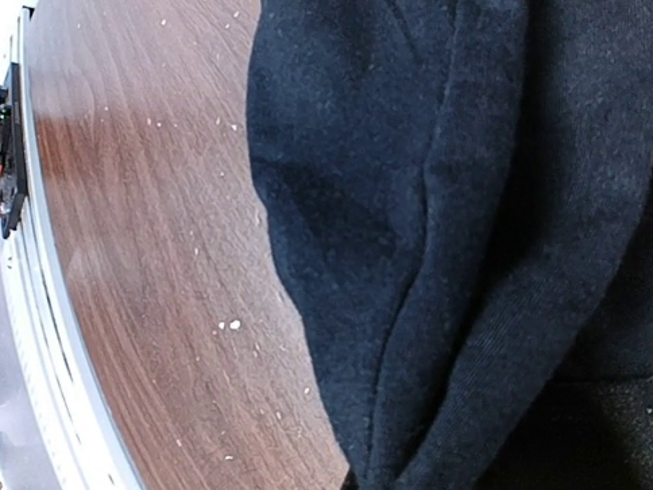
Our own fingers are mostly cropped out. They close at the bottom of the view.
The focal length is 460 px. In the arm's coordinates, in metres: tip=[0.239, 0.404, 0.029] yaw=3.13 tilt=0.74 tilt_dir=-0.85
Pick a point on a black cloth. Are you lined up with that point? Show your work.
Black cloth: pixel (521, 178)
Where the gripper would land if it went straight down: (428, 449)
Error right in the image: about 0.029 m
Error up in the image: about 0.061 m
Image right, in the arm's axes = (cos(yaw), sin(yaw)) = (cos(3.13), sin(3.13)) = (-1.000, 0.012)
Image up, in the arm's axes = (-sin(yaw), cos(yaw)) = (-0.012, -1.000)
Move = error right * image right + error up * image up = 0.029 * (-1.000, 0.012) + 0.061 * (-0.012, -1.000) = (-0.030, -0.061) m
New position = tip + move = (0.239, 0.404) + (-0.030, -0.061) = (0.209, 0.343) m
Distance to move = sqrt((-0.030)^2 + (-0.061)^2) = 0.068 m
Lined up (within 0.02 m)? 0.068 >= 0.02, so no
